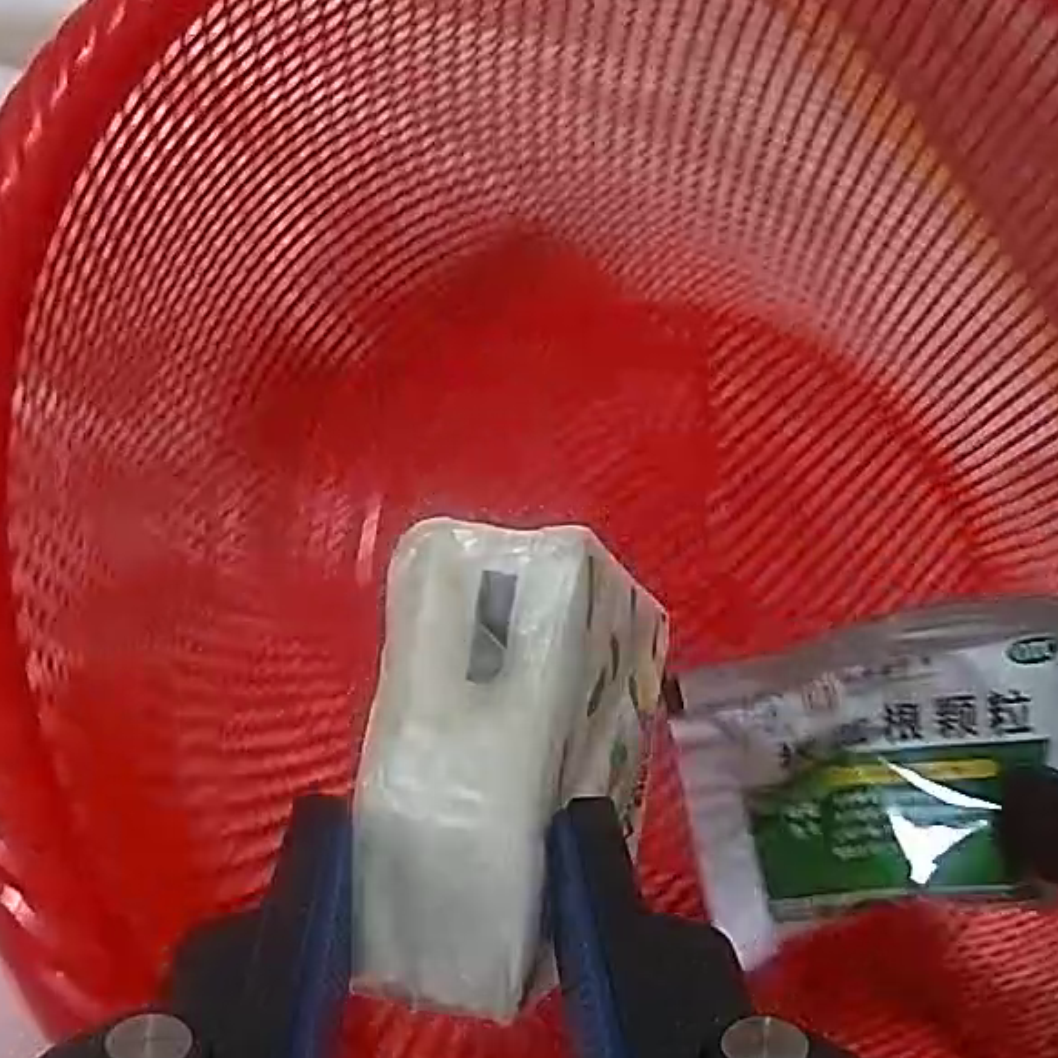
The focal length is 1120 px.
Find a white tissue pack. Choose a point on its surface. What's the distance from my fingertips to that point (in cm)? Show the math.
Where the fingertips would meet: pixel (445, 827), depth ≈ 13.1 cm
White tissue pack: pixel (519, 691), depth ≈ 11.3 cm
Ahead = object depth − fingertip depth = 11.3 − 13.1 = -1.8 cm
Right of the fingertips ≈ 0.8 cm
Down from the fingertips ≈ -1.9 cm
Distance = √(ahead² + right² + down²) = √((-1.8)² + 0.8² + (-1.9)²) = 2.7 cm
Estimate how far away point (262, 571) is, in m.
0.238
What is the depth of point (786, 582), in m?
0.283
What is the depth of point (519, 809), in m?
0.110
